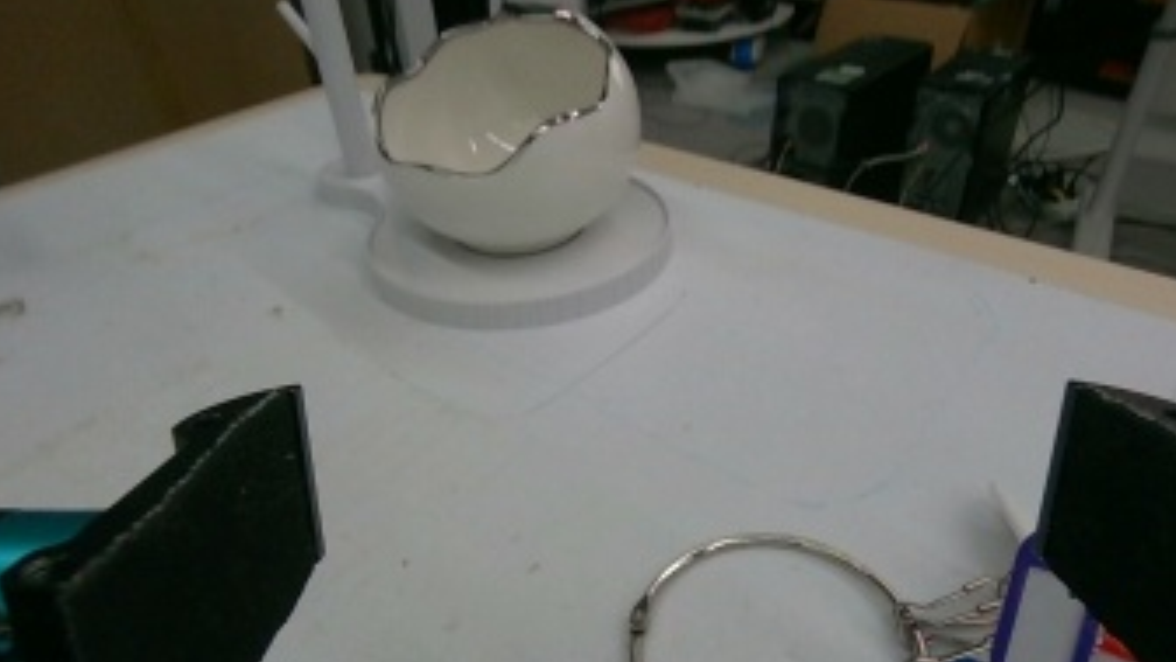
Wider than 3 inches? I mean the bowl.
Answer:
yes
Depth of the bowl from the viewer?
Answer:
16.9 inches
